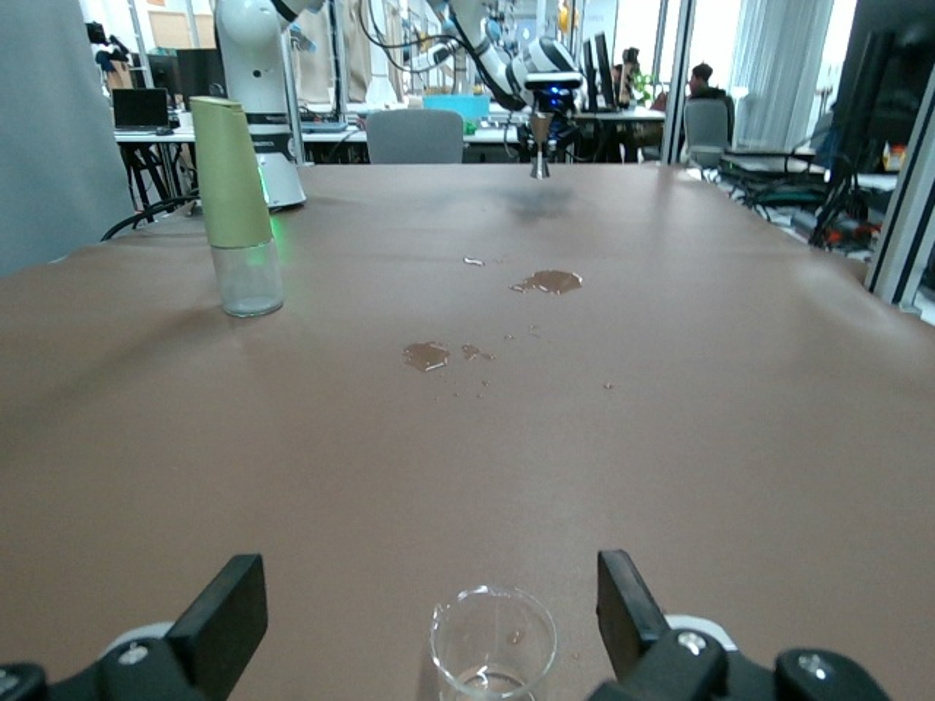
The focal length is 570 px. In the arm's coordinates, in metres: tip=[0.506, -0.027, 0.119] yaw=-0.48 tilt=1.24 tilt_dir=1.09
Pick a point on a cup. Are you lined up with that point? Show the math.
Cup: pixel (494, 641)
Spot straight below the gripper: below the image
Offset right in the image ≈ 0.024 m
Offset up in the image ≈ 0.068 m
Image right, in the arm's axes = (cos(yaw), sin(yaw)) = (cos(-0.48), sin(-0.48)) = (0.887, -0.462)
Image up, in the arm's axes = (-sin(yaw), cos(yaw)) = (0.462, 0.887)
Move = offset right × image right + offset up × image up = 0.024 × (0.887, -0.462) + 0.068 × (0.462, 0.887) = (0.053, 0.049) m
New position = tip + move = (0.506, -0.027) + (0.053, 0.049) = (0.559, 0.022) m
Length of the move = √(0.053² + 0.049²) = 0.072 m
Lined up (within 0.02 m)? 0.072 ≥ 0.02, so no
